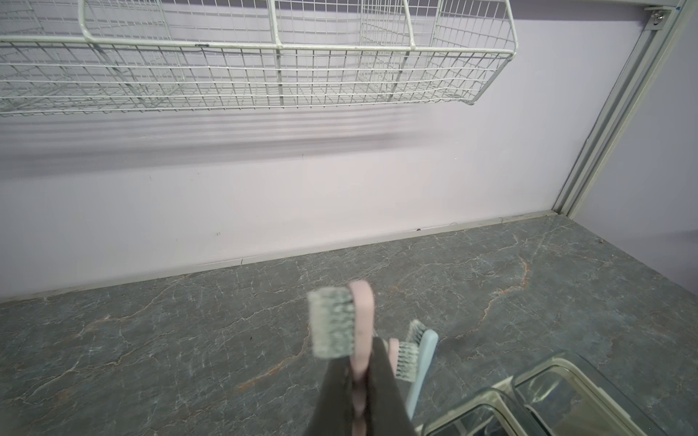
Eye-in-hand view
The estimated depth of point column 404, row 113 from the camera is 42 cm.
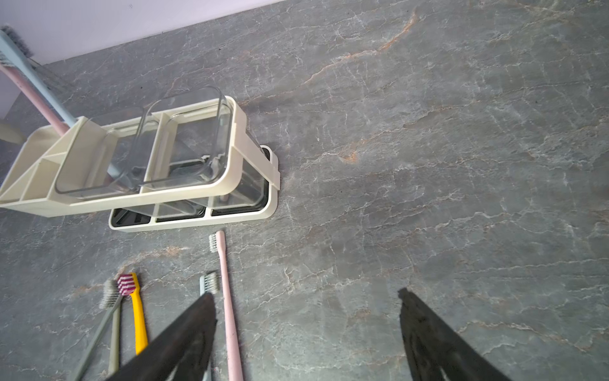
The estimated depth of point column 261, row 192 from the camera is 23 cm.
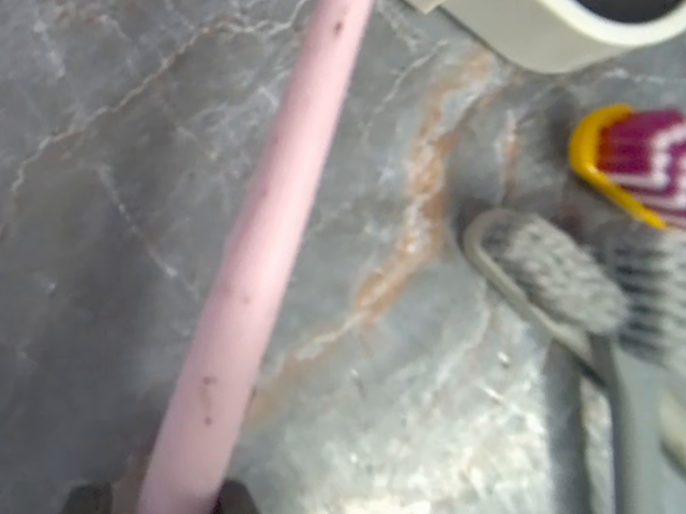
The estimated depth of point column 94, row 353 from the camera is 10 cm.
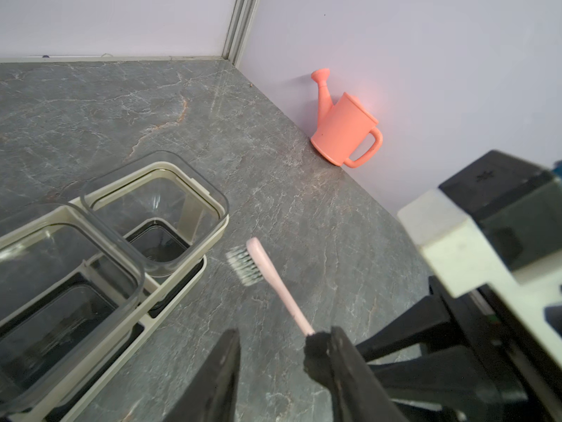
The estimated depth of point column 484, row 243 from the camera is 7 cm.
